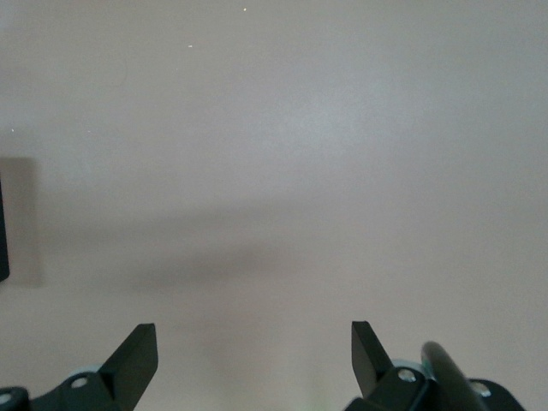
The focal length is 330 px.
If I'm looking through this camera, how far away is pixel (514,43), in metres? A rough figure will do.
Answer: 0.58
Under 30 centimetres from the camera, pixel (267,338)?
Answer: no
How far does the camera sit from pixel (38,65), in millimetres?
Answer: 591
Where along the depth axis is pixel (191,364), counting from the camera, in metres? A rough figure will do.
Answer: 0.67
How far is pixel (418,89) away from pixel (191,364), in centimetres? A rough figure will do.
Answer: 69
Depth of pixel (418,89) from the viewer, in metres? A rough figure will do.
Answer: 0.59
